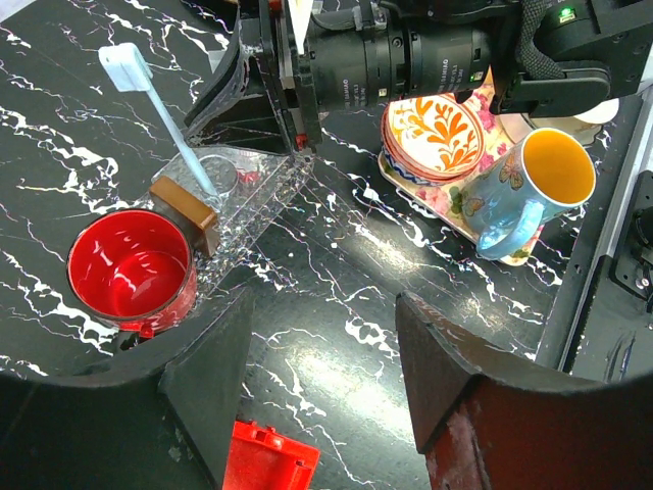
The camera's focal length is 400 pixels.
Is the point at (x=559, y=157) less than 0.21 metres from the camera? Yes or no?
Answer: No
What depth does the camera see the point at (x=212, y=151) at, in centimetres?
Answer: 36.1 centimetres
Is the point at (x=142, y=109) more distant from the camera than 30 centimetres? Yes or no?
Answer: Yes
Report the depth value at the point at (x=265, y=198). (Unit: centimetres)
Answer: 42.0 centimetres
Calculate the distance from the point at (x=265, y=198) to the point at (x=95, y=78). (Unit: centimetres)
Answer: 23.9 centimetres
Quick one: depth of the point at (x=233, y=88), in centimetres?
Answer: 24.3 centimetres
